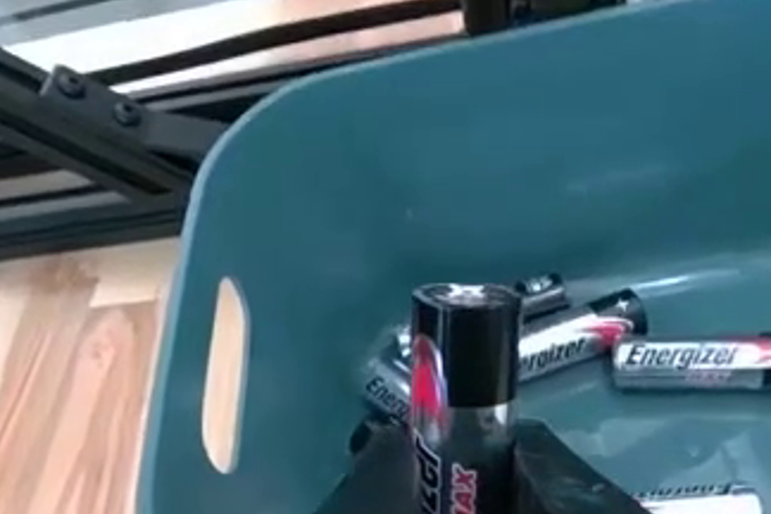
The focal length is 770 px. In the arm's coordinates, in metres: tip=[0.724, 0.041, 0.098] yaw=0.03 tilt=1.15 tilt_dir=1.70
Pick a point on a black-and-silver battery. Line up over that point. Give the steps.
Black-and-silver battery: at (462, 377)
Going straight down, the gripper lands at: (438, 469)
Error right in the picture ≈ 0.006 m
Error up in the picture ≈ -0.002 m
Picture right, in the arm's axes = (cos(yaw), sin(yaw)) = (cos(0.03), sin(0.03)) = (1.000, 0.030)
Picture up, in the arm's axes = (-sin(yaw), cos(yaw)) = (-0.030, 1.000)
Move = error right · picture right + error up · picture up = 0.006 · (1.000, 0.030) + (-0.002) · (-0.030, 1.000) = (0.006, -0.002) m
New position = tip + move = (0.724, 0.041) + (0.006, -0.002) = (0.730, 0.039) m
Length of the move = √(0.006² + (-0.002)²) = 0.006 m
Lined up before the move (within 0.02 m)? 0.006 < 0.02, so yes
